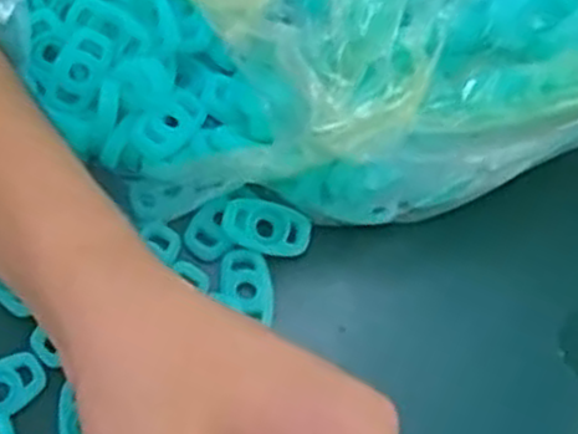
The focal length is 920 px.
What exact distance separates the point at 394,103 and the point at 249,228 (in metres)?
0.078

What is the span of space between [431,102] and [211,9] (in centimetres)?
7.2

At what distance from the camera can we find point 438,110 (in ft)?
0.937

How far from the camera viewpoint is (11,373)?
1.009 ft

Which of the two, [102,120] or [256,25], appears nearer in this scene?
[256,25]

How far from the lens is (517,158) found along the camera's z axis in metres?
0.321

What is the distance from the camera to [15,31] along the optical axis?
319 mm

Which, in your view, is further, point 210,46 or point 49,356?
point 210,46

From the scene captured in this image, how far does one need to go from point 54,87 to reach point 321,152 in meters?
0.108

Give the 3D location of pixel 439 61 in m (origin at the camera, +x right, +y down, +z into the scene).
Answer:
(0.045, -0.048, 0.289)

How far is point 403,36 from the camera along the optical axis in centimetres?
28.4

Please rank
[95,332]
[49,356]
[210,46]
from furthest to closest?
[210,46]
[49,356]
[95,332]

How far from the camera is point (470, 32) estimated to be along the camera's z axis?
29.0 centimetres

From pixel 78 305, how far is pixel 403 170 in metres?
0.118

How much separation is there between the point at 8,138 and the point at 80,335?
7.1cm

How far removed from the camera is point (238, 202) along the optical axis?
1.096ft

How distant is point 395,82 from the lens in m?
0.284

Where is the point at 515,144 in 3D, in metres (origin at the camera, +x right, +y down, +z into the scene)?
(0.073, -0.024, 0.311)

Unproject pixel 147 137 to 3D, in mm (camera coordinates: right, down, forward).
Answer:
(-51, -28, 323)

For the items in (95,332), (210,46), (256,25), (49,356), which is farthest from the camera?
(210,46)

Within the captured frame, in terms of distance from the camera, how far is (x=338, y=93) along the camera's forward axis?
27.5 centimetres

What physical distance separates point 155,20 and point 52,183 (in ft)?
0.314
